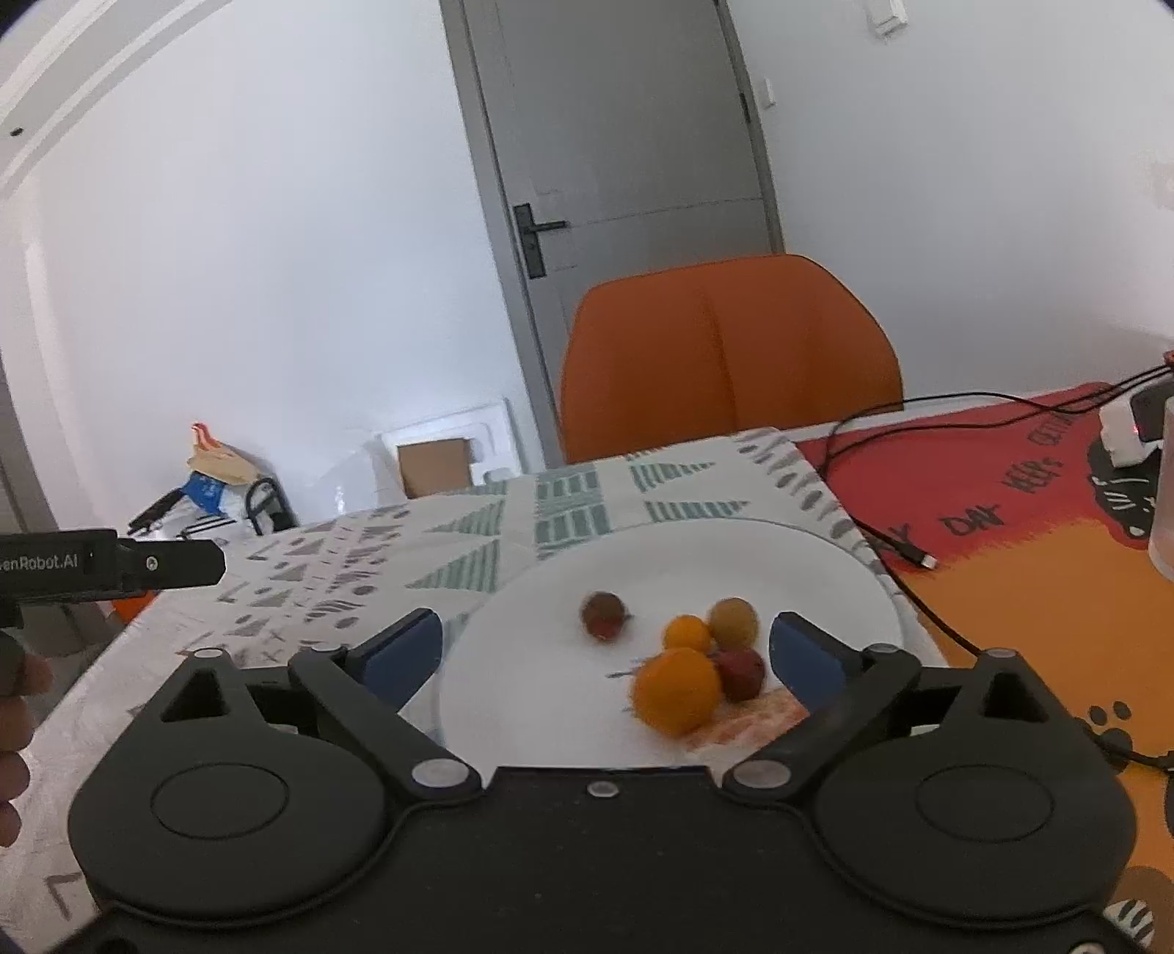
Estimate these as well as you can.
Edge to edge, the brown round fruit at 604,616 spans 24 mm.
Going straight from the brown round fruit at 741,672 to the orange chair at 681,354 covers 597 mm.
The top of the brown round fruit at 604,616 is 30 mm above the table.
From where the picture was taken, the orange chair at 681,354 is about 754 mm away.
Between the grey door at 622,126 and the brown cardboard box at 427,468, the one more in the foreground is the grey door.
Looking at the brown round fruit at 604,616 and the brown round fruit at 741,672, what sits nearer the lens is the brown round fruit at 741,672.
